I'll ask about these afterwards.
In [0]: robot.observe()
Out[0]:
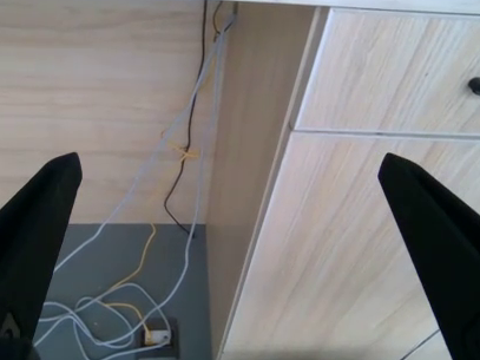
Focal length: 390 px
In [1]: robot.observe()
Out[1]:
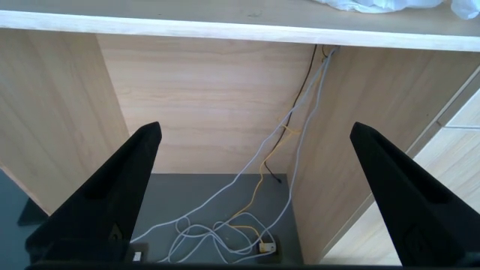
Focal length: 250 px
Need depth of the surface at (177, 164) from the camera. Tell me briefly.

Around 1195 mm.

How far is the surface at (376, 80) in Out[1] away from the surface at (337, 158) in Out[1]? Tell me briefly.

approx 260 mm

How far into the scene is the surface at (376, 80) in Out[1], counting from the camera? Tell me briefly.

Around 581 mm.

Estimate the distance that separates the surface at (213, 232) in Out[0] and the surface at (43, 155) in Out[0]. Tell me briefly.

I'd say 496 mm.

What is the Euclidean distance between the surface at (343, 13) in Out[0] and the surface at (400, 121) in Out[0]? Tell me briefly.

Just about 135 mm.

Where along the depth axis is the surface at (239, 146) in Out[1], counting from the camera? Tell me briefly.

Looks like 1127 mm.

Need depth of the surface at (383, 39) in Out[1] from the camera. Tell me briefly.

Depth: 294 mm.

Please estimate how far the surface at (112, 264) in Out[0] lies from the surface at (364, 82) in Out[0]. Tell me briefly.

About 969 mm.

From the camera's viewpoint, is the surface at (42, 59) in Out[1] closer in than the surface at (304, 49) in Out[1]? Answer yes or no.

yes

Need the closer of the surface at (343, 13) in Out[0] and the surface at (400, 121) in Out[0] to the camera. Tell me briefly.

The surface at (343, 13) in Out[0] is closer to the camera.

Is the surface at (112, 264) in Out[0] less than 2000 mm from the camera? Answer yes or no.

yes

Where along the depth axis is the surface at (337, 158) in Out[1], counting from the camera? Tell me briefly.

756 mm, roughly.

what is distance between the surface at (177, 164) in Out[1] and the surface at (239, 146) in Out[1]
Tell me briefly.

That's roughly 310 mm.

